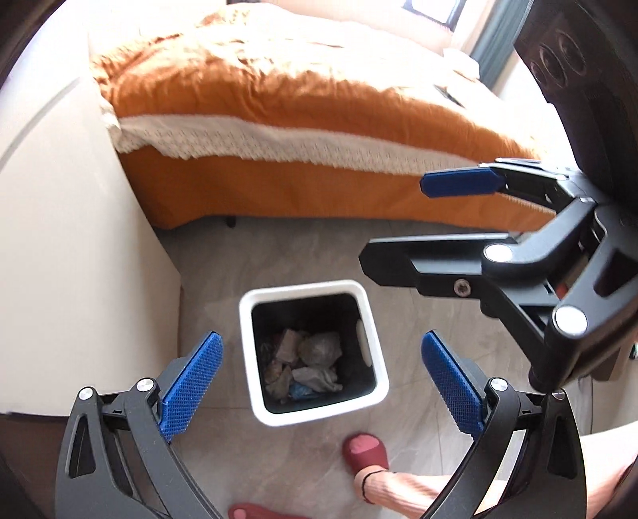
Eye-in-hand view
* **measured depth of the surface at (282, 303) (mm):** 403
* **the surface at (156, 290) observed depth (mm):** 407
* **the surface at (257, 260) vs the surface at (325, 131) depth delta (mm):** 299
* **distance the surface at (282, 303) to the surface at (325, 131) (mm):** 330
